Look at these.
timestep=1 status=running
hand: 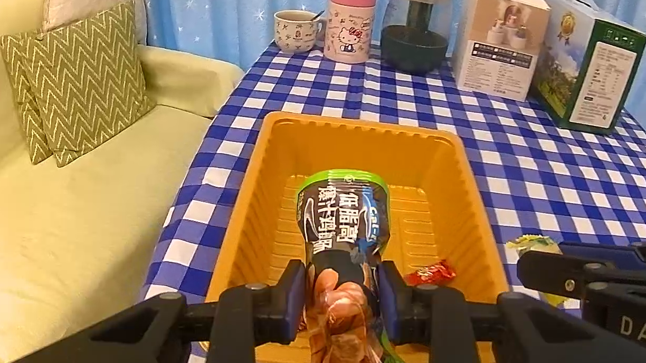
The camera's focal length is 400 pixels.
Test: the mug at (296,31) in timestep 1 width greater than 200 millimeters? no
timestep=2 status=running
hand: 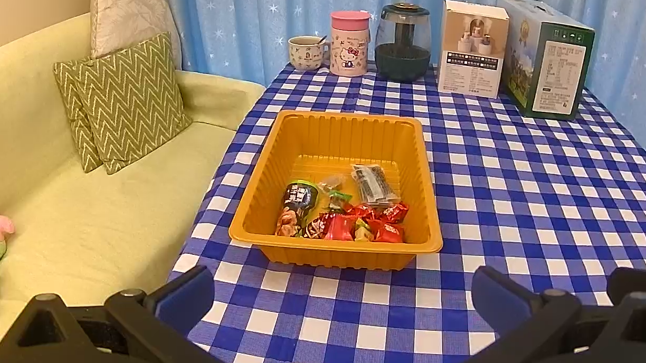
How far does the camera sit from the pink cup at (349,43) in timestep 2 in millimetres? Approximately 853 millimeters.
